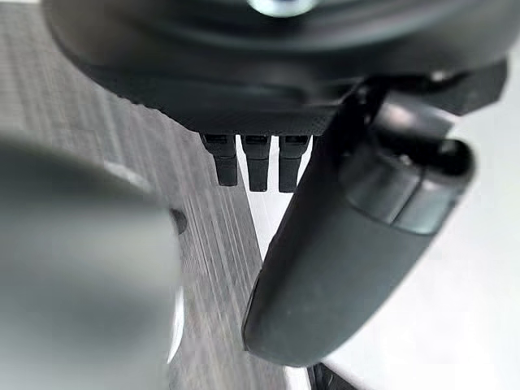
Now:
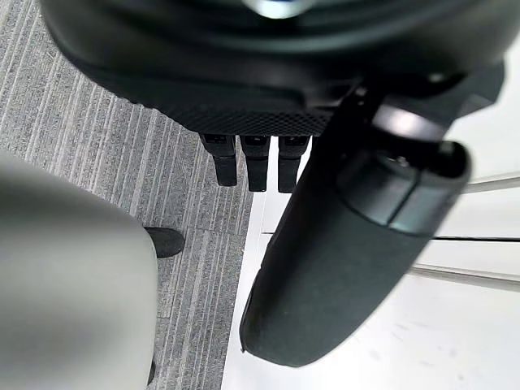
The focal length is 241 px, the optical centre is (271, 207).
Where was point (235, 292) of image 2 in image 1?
[249, 226]
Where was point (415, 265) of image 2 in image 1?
hidden
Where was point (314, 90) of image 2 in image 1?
on the gripper
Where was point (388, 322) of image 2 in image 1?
hidden
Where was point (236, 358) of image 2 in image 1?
hidden
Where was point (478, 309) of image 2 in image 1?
hidden
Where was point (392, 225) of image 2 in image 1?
on the gripper
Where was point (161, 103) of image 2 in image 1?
on the gripper
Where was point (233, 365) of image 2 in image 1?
hidden
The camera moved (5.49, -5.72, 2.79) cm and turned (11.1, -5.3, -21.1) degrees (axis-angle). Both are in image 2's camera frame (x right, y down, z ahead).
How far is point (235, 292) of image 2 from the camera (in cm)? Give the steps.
Match in image 1: (249, 226)
Lens distortion: small
With the camera's turn undone = (249, 226) rotated by (-11.1, 5.3, 21.1) degrees = (256, 268)
Shift in y = 268 − 292 = -24 px
Pixels from centre = 268 − 207 = 61 px
Depth = (focal length × move down − pixels from centre × move ahead) ÷ shift = (241 × (-5.72) − 61 × 2.79) ÷ (-24) = (-1378.52 − 170.19) ÷ (-24) = -1548.71 ÷ (-24) = 64.5 cm
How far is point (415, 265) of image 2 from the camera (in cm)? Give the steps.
Match in image 1: hidden, so can't triangulate
Depth by eye ≈ 21.6 cm
